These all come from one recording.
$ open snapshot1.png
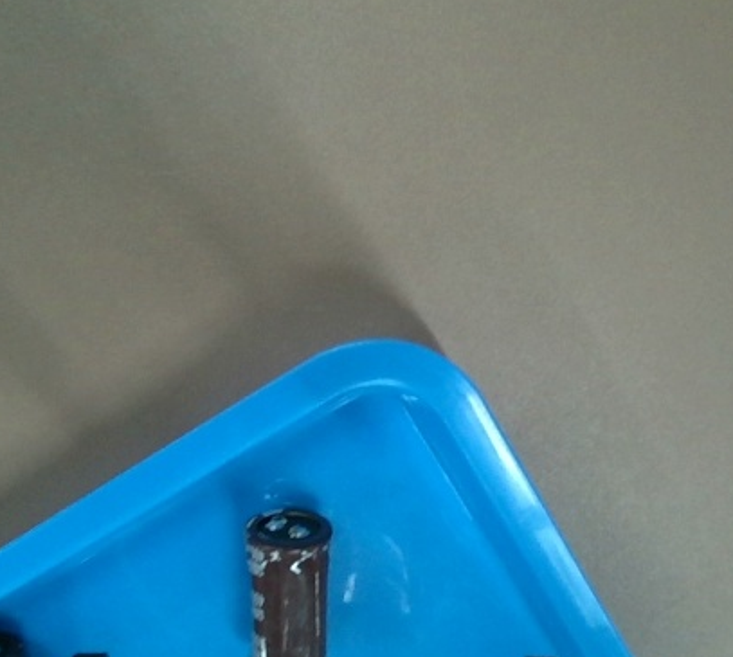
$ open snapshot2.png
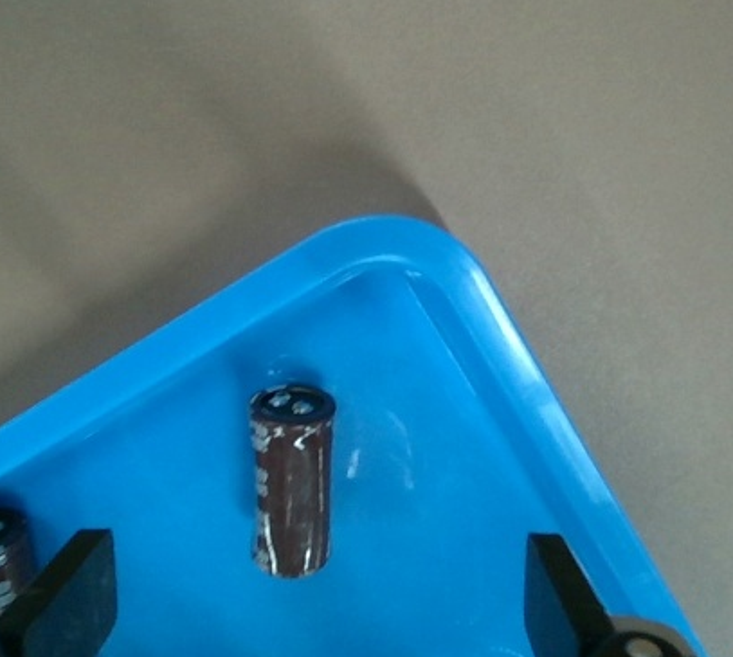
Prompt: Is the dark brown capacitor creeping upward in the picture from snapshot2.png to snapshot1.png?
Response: no

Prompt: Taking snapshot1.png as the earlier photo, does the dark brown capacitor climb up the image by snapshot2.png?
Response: yes

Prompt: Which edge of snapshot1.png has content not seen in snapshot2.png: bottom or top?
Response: top

